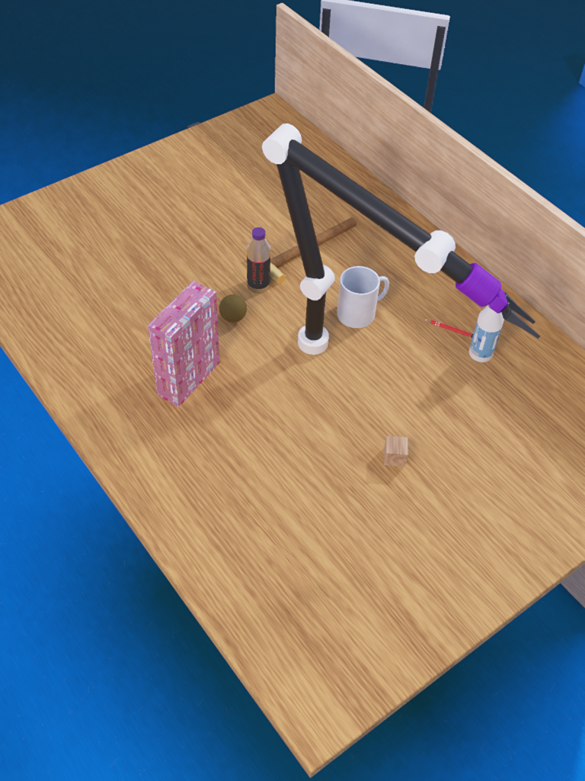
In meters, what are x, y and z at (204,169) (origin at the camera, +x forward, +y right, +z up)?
(2.465, -0.236, 0.591)

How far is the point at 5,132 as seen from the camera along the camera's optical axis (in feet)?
12.743

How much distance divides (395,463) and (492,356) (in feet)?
1.258

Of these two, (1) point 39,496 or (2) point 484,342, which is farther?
(1) point 39,496

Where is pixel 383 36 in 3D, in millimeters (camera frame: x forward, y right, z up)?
(3052, 302, 1173)

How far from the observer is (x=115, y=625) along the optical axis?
2553mm

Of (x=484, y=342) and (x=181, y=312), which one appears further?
(x=484, y=342)

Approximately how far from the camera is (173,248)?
89.58 inches

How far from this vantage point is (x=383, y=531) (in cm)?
180.3

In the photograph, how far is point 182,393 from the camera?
6.426 ft

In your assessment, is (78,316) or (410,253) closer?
(78,316)

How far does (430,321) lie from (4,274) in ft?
3.344

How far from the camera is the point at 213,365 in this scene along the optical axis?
6.664 ft

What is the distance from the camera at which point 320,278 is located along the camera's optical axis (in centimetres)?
191.3

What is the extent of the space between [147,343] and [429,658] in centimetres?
92.8

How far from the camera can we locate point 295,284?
7.254ft

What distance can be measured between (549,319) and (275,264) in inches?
26.19
